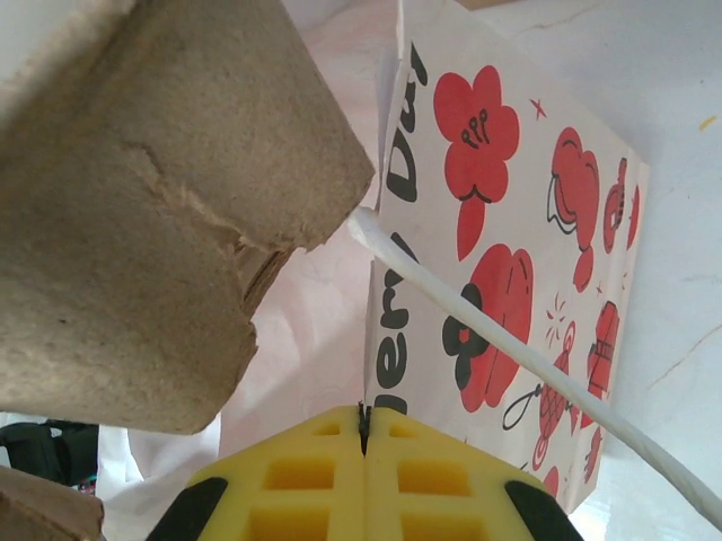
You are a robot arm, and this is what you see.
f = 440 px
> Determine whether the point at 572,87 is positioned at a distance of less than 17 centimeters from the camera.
No
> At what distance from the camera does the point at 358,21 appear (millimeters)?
About 431 millimeters
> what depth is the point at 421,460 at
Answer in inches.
About 2.7 inches
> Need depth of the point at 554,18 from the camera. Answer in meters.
About 0.346 meters
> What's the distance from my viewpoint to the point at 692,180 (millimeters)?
About 298 millimeters
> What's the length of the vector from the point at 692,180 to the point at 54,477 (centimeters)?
About 65.5 centimeters
